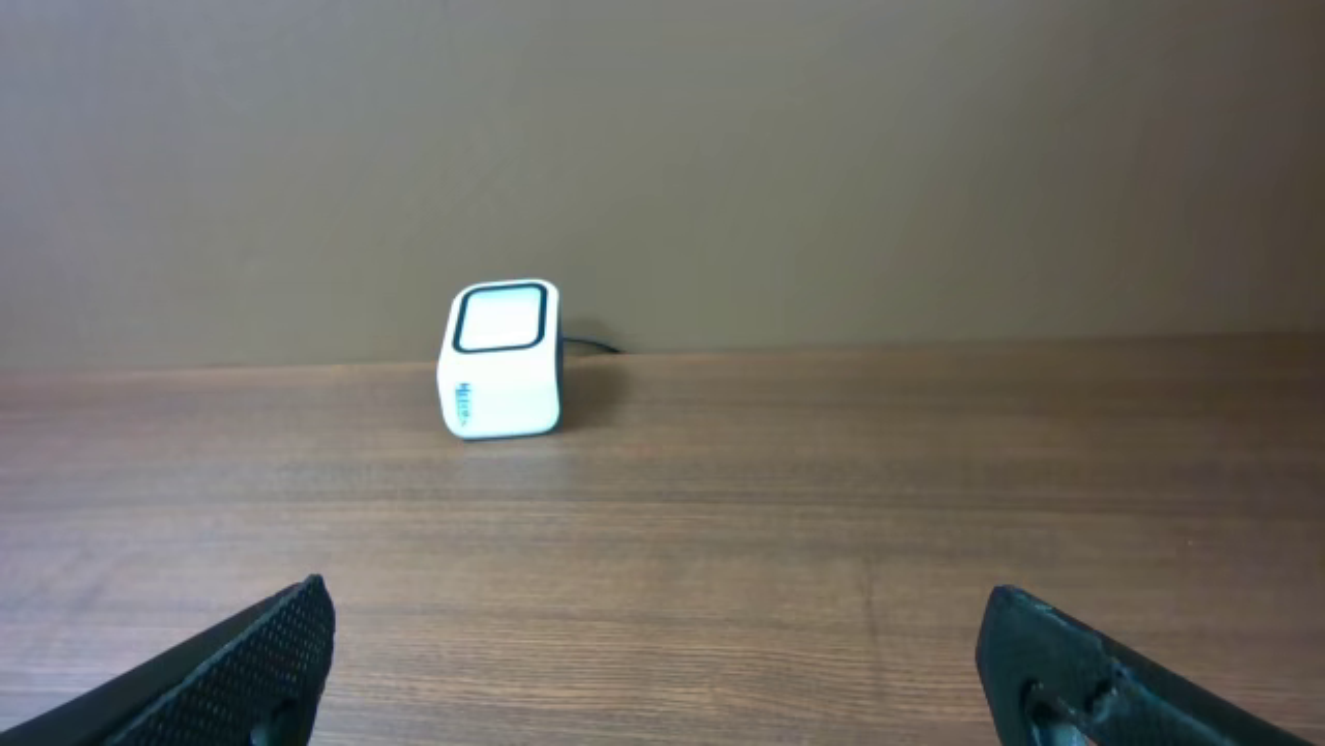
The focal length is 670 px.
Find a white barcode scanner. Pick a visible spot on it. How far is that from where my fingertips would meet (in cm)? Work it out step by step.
Where the fingertips would meet: pixel (654, 617), depth ≈ 9.5 cm
White barcode scanner: pixel (499, 361), depth ≈ 50.2 cm
Forward = object depth - fingertip depth = 50.2 - 9.5 = 40.7 cm
Right of the fingertips ≈ -11.6 cm
Down from the fingertips ≈ -4.2 cm
Straight-line distance = √(forward² + right² + down²) = √(40.7² + (-11.6)² + (-4.2)²) = 42.5 cm
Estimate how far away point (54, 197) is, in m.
0.63
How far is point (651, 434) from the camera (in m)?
0.51
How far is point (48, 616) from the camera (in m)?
0.38
